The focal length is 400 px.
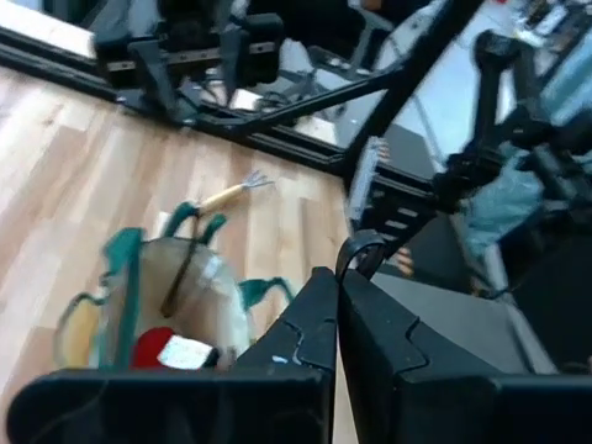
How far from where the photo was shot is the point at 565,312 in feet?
6.73

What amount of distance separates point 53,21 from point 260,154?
0.47m

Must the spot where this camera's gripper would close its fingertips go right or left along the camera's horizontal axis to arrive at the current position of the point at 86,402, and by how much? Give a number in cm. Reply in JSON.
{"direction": "left", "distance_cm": 2.9}

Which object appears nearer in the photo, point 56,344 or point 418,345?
point 418,345

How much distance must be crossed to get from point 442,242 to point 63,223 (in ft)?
8.01

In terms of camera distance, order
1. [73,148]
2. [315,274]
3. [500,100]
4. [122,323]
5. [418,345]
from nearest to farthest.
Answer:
1. [418,345]
2. [315,274]
3. [122,323]
4. [73,148]
5. [500,100]

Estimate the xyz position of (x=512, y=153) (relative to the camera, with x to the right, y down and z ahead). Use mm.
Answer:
(465, -147, 850)

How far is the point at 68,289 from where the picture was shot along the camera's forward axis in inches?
18.17

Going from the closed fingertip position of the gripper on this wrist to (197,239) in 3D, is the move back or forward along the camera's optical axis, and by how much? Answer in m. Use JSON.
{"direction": "forward", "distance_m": 0.272}

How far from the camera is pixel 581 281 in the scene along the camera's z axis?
1.99 metres

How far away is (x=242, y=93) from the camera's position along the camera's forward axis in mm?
893

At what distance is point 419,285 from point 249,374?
7.570 feet

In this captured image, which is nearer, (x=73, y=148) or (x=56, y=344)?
(x=56, y=344)

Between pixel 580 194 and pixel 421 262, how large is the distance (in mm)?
1766

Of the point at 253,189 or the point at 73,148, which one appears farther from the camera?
the point at 253,189

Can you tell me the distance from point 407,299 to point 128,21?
194.0 cm

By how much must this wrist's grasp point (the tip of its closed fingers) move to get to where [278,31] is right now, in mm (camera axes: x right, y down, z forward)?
(-30, -222, 314)

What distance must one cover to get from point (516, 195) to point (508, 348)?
87.0 cm

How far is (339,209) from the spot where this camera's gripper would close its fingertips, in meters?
0.68

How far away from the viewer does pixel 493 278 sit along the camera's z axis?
2529mm

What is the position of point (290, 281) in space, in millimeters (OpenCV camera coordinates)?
(-8, 91, 607)

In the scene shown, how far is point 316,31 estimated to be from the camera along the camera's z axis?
251.9cm

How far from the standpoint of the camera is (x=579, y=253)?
2.02m

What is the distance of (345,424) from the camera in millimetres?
494

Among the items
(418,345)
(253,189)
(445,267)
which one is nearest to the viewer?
(418,345)

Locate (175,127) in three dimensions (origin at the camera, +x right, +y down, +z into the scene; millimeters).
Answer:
(-221, -173, 735)

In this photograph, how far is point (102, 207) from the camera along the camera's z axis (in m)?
0.56
